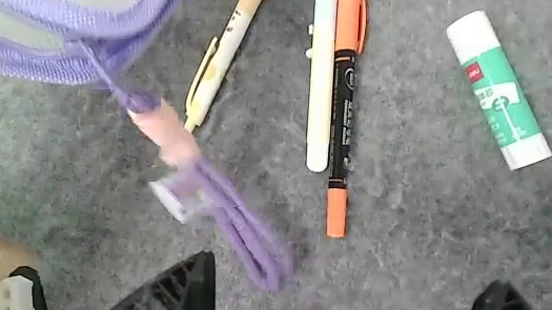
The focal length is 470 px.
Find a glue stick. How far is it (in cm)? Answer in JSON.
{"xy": [497, 90], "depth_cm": 23.8}
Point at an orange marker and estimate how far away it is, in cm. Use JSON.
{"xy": [342, 96], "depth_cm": 25.6}
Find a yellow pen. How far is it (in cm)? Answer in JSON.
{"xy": [236, 26], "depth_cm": 27.0}
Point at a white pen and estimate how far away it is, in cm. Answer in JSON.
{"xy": [321, 55], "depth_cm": 25.9}
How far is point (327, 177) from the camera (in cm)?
26.2
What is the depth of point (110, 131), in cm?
28.0
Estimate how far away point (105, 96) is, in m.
0.283
